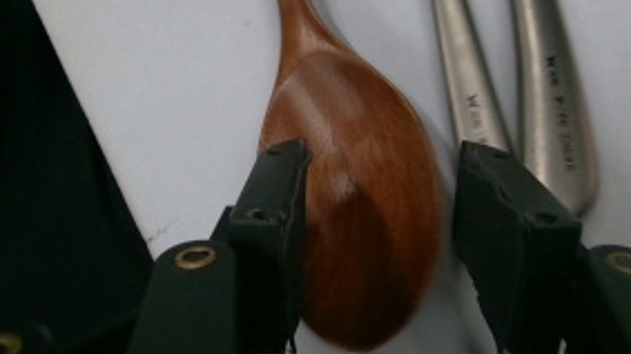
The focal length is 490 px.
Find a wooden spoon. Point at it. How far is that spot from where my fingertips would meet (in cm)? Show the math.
Where the fingertips would meet: at (372, 171), depth ≈ 11.2 cm
Wooden spoon: at (340, 107), depth ≈ 9.6 cm
Ahead = object depth - fingertip depth = 9.6 - 11.2 = -1.6 cm
Right of the fingertips ≈ -0.8 cm
Down from the fingertips ≈ -1.3 cm
Distance = √(ahead² + right² + down²) = √((-1.6)² + (-0.8)² + (-1.3)²) = 2.2 cm
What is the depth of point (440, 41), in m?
0.126
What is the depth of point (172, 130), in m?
0.129
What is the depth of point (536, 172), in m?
0.109
